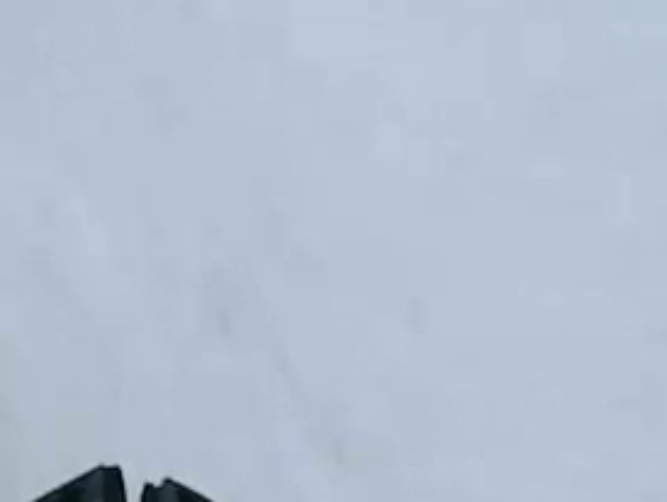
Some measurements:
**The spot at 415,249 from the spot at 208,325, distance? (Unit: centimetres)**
4.5 cm

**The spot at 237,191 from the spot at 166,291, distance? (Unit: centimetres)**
2.6 cm

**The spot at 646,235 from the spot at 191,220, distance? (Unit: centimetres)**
9.2 cm

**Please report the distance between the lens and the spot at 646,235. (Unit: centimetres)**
23.2 cm

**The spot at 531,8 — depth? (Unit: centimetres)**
24.2 cm

